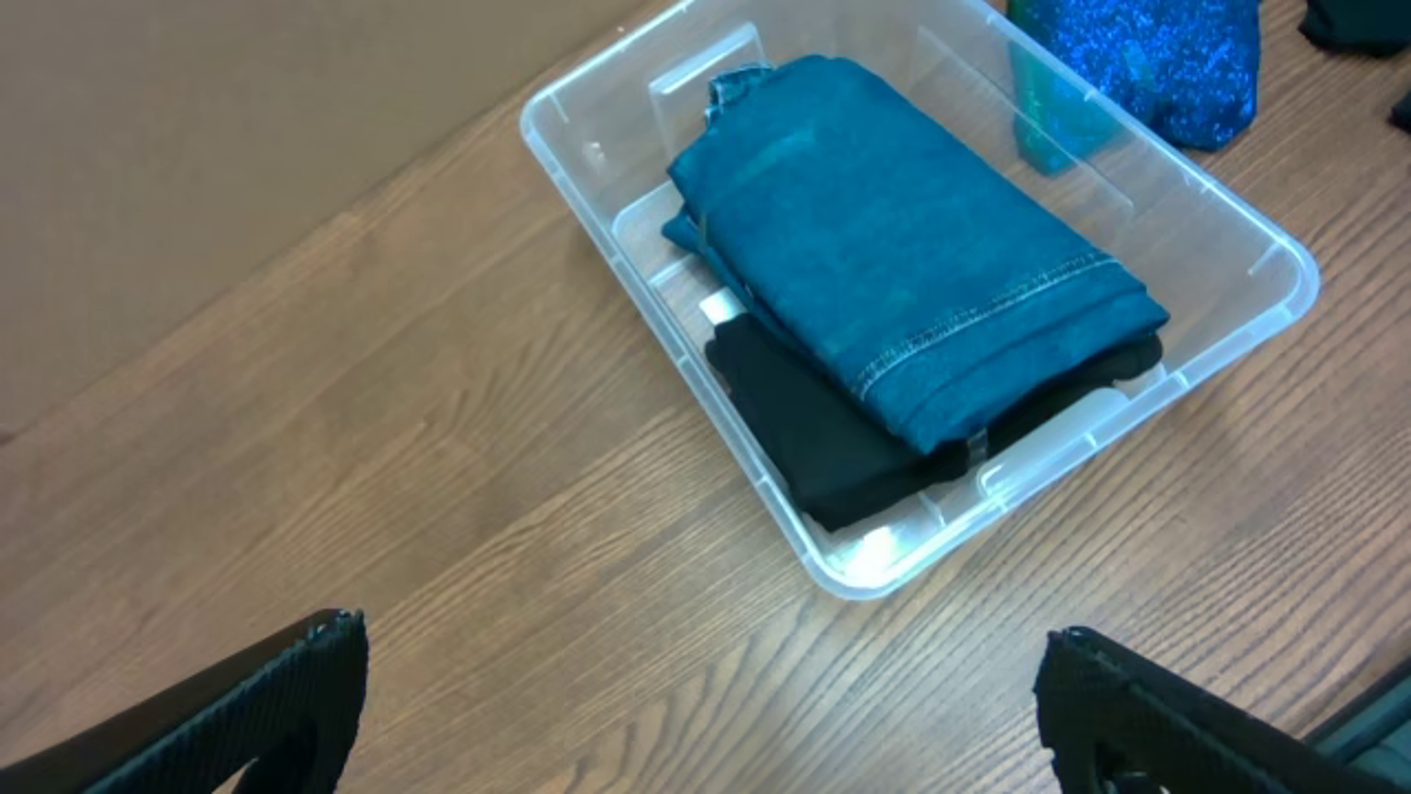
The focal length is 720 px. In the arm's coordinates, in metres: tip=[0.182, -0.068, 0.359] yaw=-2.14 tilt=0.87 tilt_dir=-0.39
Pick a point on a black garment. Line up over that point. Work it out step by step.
Black garment: pixel (849, 466)
Going straight down, the gripper lands at: (833, 690)
Offset right in the picture: about 0.019 m
Offset up in the picture: about 0.117 m
Picture right, in the arm's axes = (cos(yaw), sin(yaw)) = (cos(-2.14), sin(-2.14)) = (-0.539, -0.842)
Picture up, in the arm's axes = (-sin(yaw), cos(yaw)) = (0.842, -0.539)
Move = offset right * picture right + offset up * picture up = 0.019 * (-0.539, -0.842) + 0.117 * (0.842, -0.539) = (0.088, -0.079) m
Target = tip + move = (0.182, -0.068) + (0.088, -0.079) = (0.270, -0.147) m
Distance to move = sqrt(0.088^2 + (-0.079)^2) = 0.118 m
Lined up to begin with (within 0.02 m)? 0.118 >= 0.02, so no
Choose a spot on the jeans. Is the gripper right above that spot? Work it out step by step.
Jeans: pixel (949, 298)
Going straight down, the gripper lands at: (833, 690)
Offset right in the picture: about 0.079 m
Offset up in the picture: about 0.200 m
Picture right, in the arm's axes = (cos(yaw), sin(yaw)) = (cos(-2.14), sin(-2.14)) = (-0.539, -0.842)
Picture up, in the arm's axes = (-sin(yaw), cos(yaw)) = (0.842, -0.539)
Move = offset right * picture right + offset up * picture up = 0.079 * (-0.539, -0.842) + 0.200 * (0.842, -0.539) = (0.126, -0.174) m
Target = tip + move = (0.182, -0.068) + (0.126, -0.174) = (0.308, -0.242) m
Distance to move = sqrt(0.126^2 + (-0.174)^2) = 0.215 m
Lined up (within 0.02 m)? 0.215 >= 0.02, so no
